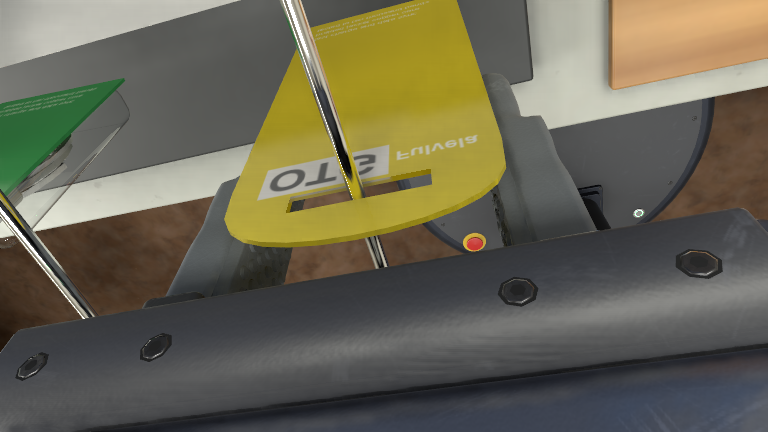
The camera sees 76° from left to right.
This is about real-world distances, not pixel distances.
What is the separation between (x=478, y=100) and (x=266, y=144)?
0.054 metres

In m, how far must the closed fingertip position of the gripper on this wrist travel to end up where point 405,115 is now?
0.034

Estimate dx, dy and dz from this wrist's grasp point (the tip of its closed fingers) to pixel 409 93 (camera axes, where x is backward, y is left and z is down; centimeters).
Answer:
(2.5, -0.6, -0.5)

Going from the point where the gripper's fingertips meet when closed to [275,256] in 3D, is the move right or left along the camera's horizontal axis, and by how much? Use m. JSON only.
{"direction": "left", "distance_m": 0.027}

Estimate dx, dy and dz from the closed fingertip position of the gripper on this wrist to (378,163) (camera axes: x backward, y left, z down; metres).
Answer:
(0.048, 0.001, 0.016)

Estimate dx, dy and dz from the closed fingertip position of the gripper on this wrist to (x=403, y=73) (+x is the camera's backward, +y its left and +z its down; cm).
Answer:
(1.4, -0.5, -1.3)

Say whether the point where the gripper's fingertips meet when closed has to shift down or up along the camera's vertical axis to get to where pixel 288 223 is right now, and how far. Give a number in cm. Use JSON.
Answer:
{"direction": "down", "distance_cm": 2.9}

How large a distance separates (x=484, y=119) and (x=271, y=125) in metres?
0.059

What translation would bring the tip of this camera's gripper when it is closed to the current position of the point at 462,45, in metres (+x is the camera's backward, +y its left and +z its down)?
(0.009, -0.023, -0.023)

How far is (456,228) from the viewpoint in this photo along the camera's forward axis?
3.361 feet

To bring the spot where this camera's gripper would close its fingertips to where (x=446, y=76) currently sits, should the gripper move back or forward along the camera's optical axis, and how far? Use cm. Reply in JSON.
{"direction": "back", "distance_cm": 2.3}

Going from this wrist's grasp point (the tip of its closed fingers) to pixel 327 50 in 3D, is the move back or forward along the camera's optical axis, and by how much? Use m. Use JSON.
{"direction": "forward", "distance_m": 0.019}

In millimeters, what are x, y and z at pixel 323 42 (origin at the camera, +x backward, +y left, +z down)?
(-180, 22, -63)

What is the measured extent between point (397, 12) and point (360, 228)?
12.4cm

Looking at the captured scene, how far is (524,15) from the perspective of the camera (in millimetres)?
246

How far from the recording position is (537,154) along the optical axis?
10.5 cm

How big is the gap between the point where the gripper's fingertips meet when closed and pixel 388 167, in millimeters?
53

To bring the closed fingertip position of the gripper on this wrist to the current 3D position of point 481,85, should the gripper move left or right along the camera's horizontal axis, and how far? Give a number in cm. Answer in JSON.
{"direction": "right", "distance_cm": 2.4}

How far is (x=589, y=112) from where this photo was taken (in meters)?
0.289

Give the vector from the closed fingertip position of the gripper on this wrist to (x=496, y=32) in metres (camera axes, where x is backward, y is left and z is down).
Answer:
(-0.097, -0.057, -0.065)
